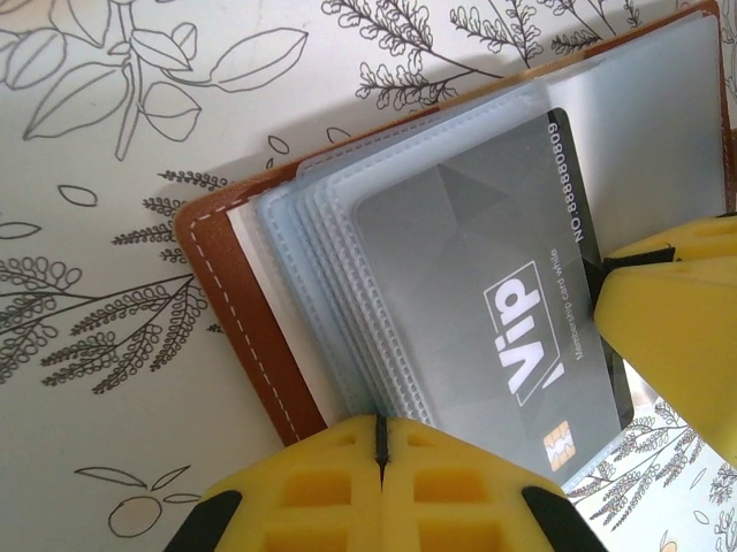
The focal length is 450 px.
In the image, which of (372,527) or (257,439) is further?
(257,439)

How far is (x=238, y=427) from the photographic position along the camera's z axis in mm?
88

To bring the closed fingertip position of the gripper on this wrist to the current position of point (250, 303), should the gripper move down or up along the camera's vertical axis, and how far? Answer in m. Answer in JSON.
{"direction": "up", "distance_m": 0.030}

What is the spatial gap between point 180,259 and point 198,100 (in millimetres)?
28

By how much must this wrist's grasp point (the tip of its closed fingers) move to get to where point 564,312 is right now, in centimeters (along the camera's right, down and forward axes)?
(4.2, -2.6, 0.9)

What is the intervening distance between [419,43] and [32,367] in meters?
0.095

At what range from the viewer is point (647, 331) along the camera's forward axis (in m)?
0.093

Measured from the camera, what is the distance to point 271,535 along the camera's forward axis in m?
0.058

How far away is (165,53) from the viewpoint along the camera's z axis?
7.5cm

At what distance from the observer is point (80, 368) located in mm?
75

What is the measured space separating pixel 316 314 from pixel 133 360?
33 mm

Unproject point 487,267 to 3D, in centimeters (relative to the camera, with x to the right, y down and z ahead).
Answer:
(2.3, -0.2, 9.0)

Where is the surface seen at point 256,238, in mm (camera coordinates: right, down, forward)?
(-20, -7, 77)

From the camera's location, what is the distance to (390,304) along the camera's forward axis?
0.082m

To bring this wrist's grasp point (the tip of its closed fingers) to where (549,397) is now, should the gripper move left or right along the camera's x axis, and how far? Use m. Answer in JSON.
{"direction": "right", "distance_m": 0.039}

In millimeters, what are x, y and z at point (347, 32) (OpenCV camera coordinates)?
(-5, -49, 89)

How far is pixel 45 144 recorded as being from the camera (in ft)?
0.227

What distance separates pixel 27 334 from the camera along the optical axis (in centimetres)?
7.1

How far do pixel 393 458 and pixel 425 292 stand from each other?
3.0 cm

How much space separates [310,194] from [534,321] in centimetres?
5.7

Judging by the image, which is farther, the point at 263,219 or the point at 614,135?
the point at 614,135

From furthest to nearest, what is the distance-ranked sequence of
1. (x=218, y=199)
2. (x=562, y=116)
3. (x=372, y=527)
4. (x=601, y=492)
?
(x=601, y=492) → (x=562, y=116) → (x=218, y=199) → (x=372, y=527)

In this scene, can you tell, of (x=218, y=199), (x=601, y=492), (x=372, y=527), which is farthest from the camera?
(x=601, y=492)

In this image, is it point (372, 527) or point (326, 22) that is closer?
point (372, 527)

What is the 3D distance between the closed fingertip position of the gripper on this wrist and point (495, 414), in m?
0.025

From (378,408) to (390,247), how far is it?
33mm

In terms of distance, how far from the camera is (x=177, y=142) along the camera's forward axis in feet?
0.254
